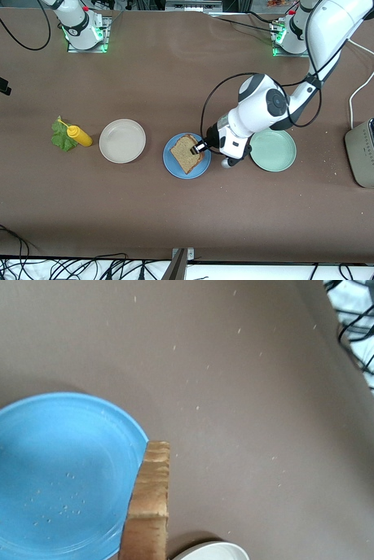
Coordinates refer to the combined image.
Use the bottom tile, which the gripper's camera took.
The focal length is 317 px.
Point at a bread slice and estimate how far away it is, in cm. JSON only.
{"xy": [147, 518], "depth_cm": 12.9}
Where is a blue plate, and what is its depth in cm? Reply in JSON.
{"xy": [33, 489], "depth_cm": 30.8}
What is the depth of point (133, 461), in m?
0.35
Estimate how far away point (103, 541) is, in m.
0.36
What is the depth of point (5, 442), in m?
0.28
